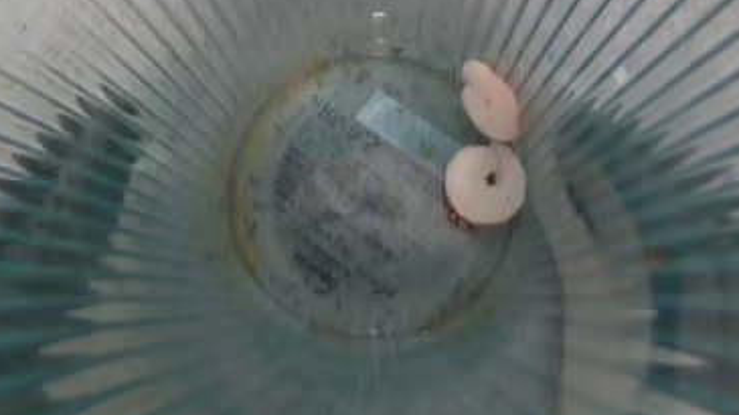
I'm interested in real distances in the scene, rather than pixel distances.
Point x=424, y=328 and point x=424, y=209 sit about one inch from each other.
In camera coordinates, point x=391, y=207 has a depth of six inches.
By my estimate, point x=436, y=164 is six inches from the camera.
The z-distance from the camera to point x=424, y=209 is six inches.
